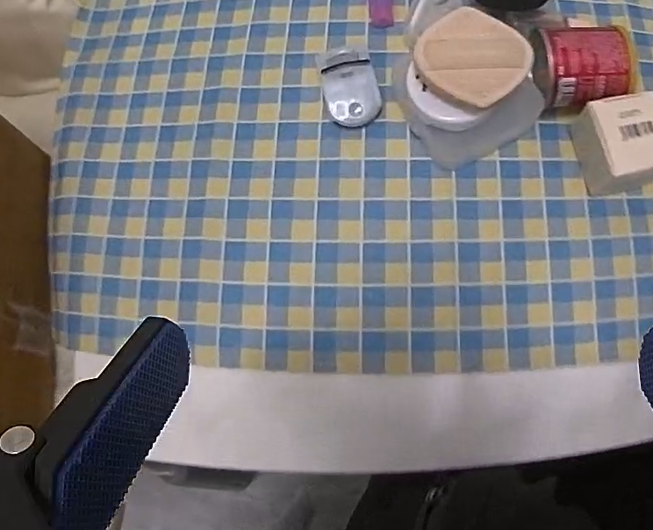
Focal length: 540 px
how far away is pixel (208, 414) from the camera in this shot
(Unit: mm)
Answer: 329
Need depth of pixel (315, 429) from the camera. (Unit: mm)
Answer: 321
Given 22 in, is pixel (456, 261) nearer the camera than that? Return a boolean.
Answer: true
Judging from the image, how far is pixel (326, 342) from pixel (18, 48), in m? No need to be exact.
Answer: 0.36
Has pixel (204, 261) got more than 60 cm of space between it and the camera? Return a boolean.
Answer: false
